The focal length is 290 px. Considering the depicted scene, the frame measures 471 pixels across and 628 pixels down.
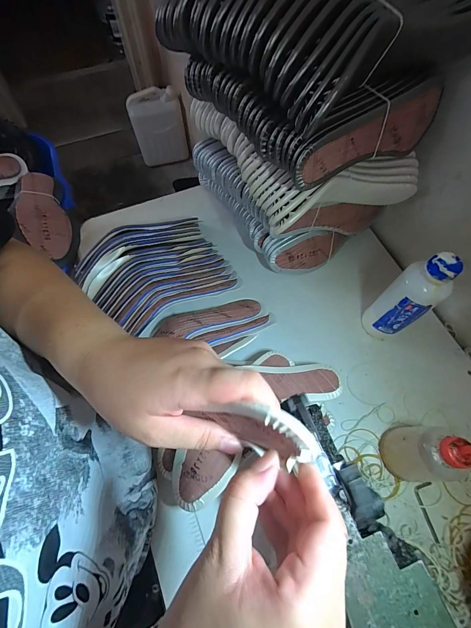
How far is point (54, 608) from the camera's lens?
18.5cm

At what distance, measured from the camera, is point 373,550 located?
208 millimetres

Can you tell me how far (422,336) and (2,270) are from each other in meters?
0.545

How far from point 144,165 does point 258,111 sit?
5.258 feet

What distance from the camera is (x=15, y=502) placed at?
182 mm

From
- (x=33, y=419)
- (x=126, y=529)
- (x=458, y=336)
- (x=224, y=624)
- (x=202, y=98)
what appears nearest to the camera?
(x=224, y=624)

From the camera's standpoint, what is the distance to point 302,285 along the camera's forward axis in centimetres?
49.7

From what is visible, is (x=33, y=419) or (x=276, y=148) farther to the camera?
(x=276, y=148)

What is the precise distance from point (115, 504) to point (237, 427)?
0.612ft

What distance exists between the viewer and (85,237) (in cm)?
55.0

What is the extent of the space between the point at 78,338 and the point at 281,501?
0.182 meters

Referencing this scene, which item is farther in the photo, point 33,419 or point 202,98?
point 202,98

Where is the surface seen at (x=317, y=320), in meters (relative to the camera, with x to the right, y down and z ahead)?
(0.134, 0.010, 0.470)

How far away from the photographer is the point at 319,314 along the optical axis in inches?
18.68

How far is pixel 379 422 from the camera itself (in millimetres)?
411

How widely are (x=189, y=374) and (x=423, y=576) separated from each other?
217 mm

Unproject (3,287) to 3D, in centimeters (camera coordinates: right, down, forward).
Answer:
(-20.8, -2.3, 25.9)

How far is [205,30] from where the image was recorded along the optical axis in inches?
9.30

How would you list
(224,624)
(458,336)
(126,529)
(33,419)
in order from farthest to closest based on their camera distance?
(458,336) > (126,529) > (33,419) > (224,624)

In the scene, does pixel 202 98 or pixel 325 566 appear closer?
pixel 325 566

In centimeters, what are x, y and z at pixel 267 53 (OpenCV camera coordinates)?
(2.5, -20.3, 22.5)

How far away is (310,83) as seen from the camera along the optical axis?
0.738ft

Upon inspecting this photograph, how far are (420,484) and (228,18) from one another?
0.539 metres
